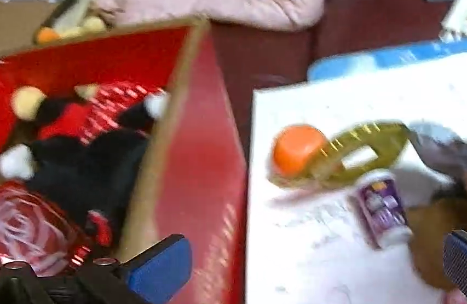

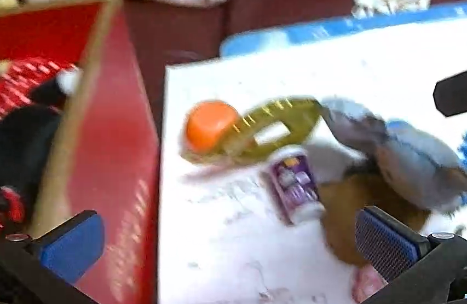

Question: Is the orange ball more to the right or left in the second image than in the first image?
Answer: Left.

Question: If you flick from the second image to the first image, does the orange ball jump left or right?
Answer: Right.

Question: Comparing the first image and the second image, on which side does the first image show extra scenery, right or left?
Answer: Left.

